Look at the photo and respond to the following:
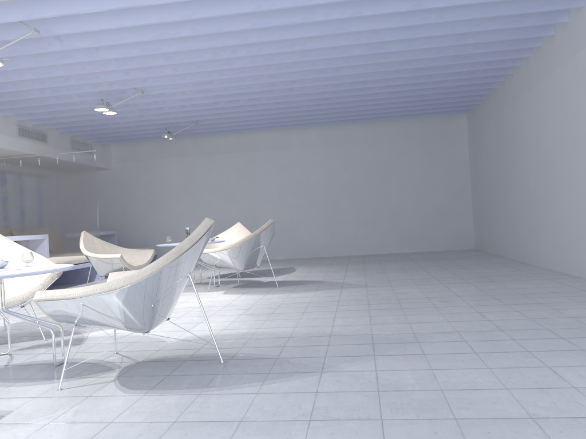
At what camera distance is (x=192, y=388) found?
87.9 inches

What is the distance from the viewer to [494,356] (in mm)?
2446

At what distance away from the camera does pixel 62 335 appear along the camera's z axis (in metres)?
2.84

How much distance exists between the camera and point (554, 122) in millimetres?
5338

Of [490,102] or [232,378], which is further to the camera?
[490,102]

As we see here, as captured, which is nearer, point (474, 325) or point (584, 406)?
point (584, 406)

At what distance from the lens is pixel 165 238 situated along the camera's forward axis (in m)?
10.2

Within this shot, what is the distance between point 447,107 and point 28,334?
732 centimetres

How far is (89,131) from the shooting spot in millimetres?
8805

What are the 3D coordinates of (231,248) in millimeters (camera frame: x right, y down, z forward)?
(-646, 310, 5331)

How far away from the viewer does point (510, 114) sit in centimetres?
681

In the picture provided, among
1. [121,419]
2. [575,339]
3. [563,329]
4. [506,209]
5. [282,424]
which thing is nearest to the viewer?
[282,424]

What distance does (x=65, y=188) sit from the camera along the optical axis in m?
7.70

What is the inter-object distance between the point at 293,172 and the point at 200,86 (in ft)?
12.3

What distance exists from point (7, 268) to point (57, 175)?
5144mm

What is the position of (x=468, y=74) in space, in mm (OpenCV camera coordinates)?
(2302, -1897, 6638)

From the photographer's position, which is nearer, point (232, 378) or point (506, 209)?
point (232, 378)

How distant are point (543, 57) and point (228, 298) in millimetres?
4241

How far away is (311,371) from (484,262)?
519cm

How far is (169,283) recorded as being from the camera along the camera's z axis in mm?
2445

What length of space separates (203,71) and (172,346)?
389 centimetres

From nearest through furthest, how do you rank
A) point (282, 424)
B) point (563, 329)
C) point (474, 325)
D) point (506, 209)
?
point (282, 424)
point (563, 329)
point (474, 325)
point (506, 209)

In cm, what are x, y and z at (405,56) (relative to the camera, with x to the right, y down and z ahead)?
(127, -183, 571)
